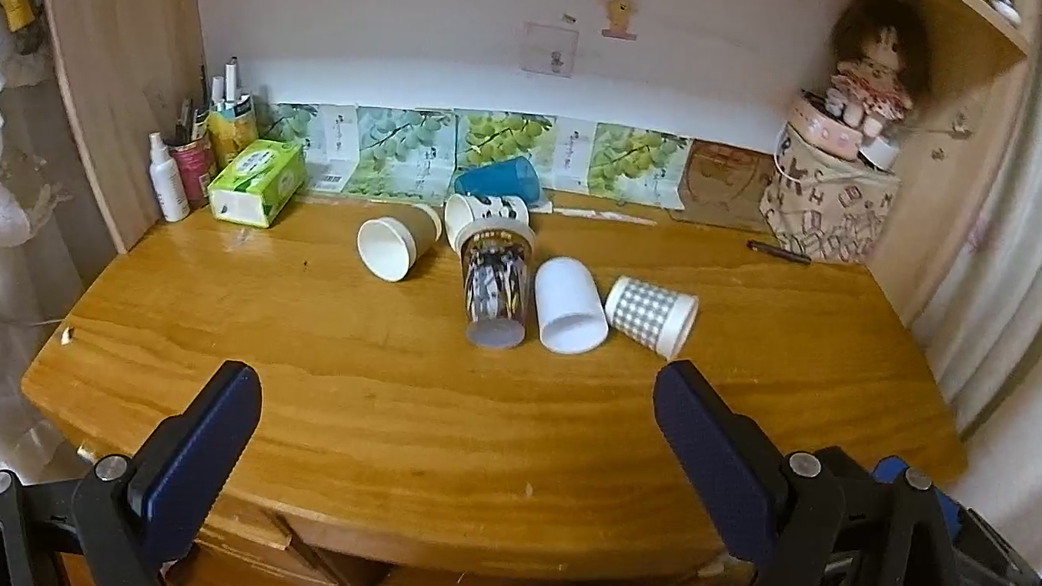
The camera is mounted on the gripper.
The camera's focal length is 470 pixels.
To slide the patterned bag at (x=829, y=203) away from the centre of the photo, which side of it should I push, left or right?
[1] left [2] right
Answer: [1]
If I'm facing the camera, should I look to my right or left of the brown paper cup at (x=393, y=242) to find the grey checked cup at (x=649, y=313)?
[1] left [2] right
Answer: [1]
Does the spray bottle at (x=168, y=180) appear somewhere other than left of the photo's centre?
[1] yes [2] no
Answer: [2]
